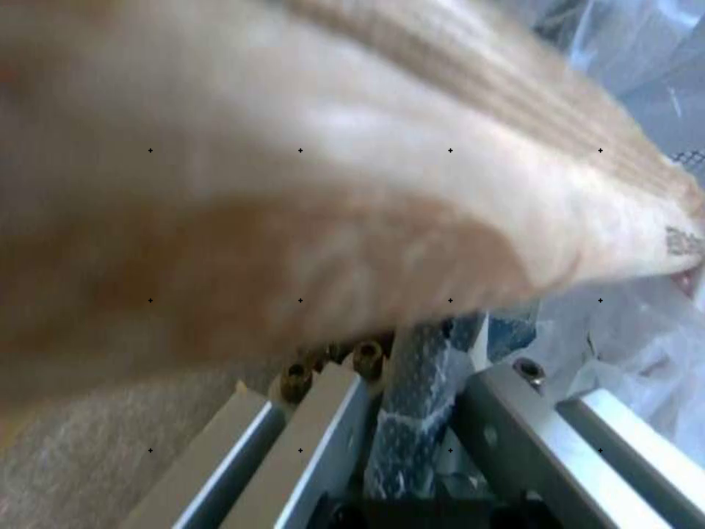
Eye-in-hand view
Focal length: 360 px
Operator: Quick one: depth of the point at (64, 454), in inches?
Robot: Roughly 10.1 inches.
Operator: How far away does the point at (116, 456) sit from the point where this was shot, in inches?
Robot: The depth is 10.5 inches.
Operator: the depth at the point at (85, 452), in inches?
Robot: Roughly 10.2 inches from the viewpoint.
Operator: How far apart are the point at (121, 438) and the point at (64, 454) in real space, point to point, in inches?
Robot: They're about 1.4 inches apart.
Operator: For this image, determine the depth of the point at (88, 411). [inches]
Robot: About 10.6 inches from the camera.
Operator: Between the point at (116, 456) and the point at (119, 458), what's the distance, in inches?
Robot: approx 0.1 inches
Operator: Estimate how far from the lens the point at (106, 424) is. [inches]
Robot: It's about 10.6 inches away.
